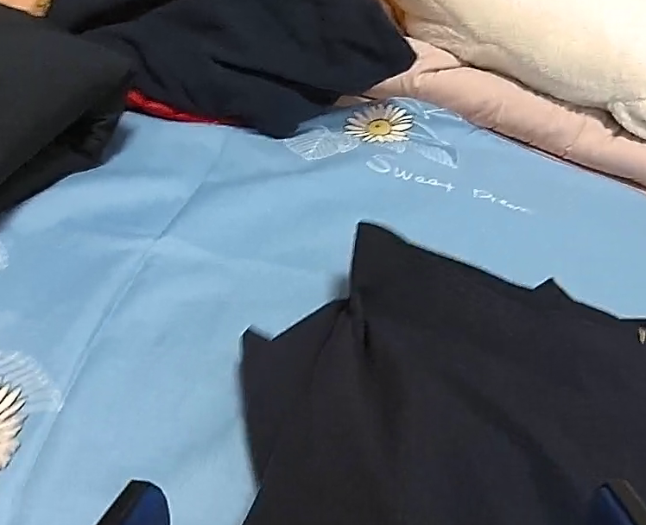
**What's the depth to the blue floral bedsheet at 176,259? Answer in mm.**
370 millimetres

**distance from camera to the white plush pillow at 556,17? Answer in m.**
0.556 metres

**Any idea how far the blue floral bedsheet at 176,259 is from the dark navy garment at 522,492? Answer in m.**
0.272 metres

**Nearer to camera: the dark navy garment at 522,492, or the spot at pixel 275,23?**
the dark navy garment at 522,492

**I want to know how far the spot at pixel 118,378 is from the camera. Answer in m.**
0.290 metres

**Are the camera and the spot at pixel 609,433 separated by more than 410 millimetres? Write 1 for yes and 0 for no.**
0

